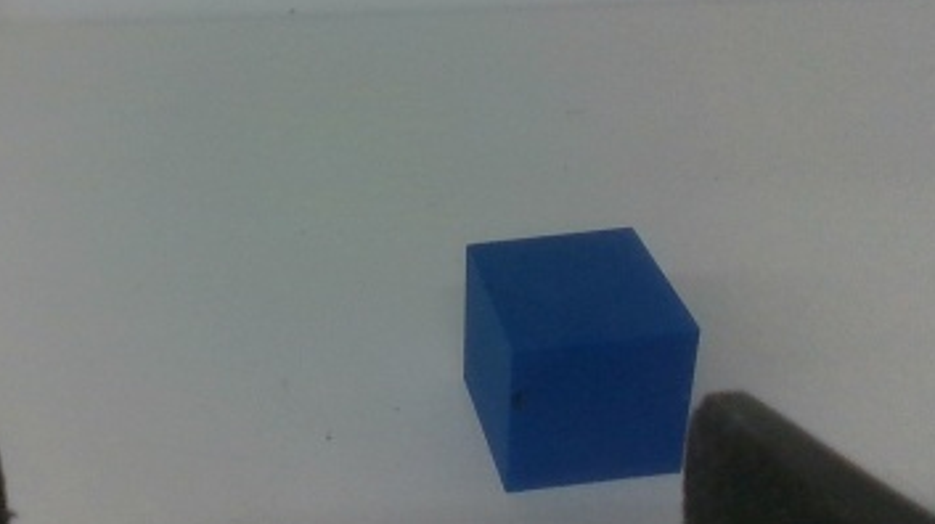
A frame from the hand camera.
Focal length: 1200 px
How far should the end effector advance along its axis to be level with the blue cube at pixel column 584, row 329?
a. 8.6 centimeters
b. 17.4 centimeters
b. 17.4 centimeters
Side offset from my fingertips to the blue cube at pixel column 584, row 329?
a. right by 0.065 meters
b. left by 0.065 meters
a. right by 0.065 meters
